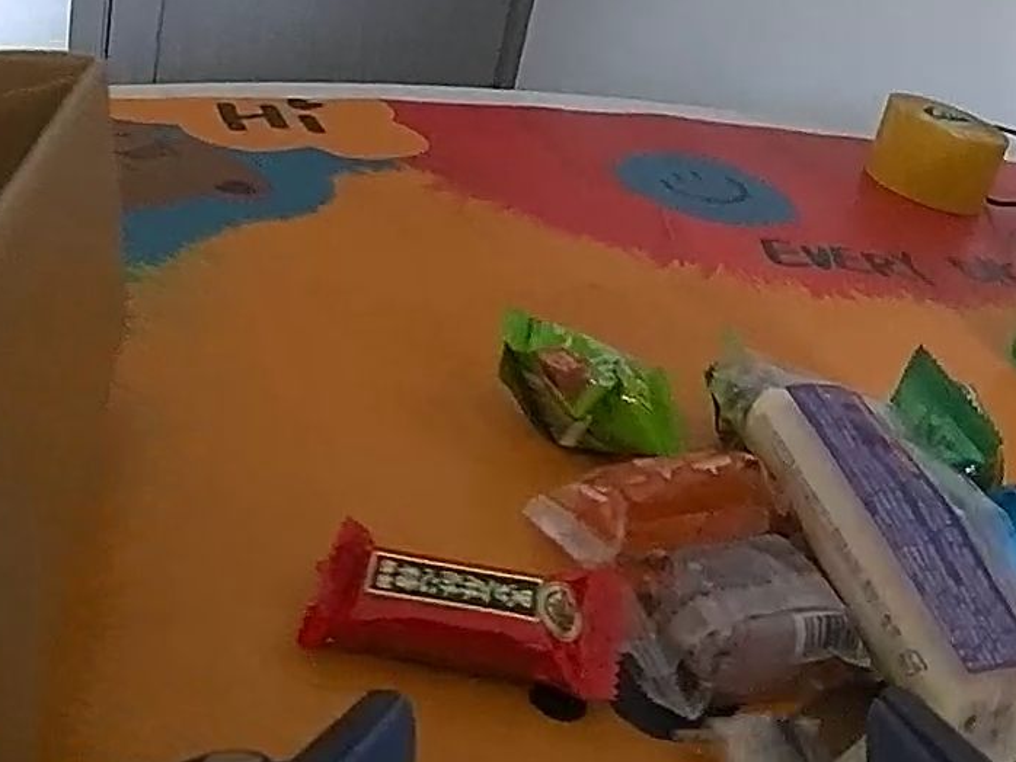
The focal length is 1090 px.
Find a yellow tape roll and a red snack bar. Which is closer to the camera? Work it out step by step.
Yellow tape roll: at (933, 156), depth ≈ 60.7 cm
Red snack bar: at (546, 628), depth ≈ 23.7 cm
Depths: 23.7 < 60.7
Closer to the camera: red snack bar
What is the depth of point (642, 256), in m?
0.45
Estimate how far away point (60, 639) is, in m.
0.21
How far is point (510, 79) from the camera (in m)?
2.04
